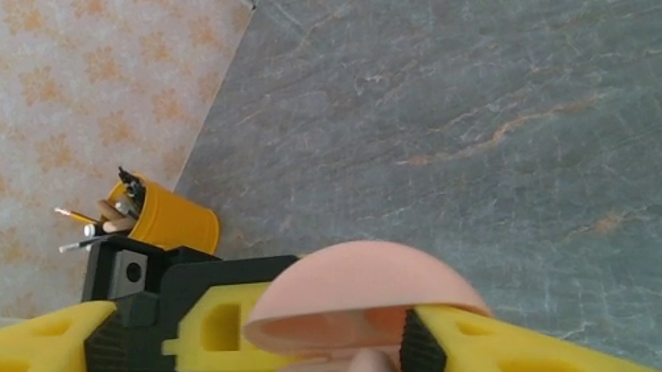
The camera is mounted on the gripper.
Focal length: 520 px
To get my fingers lined up with the pale pink charging case at (344, 300), which way and how far do I move sideways, in inches?
Answer:
Right by 0.6 inches.
Let me know the depth of the pale pink charging case at (344, 300). (in inches)
Answer:
About 3.6 inches.
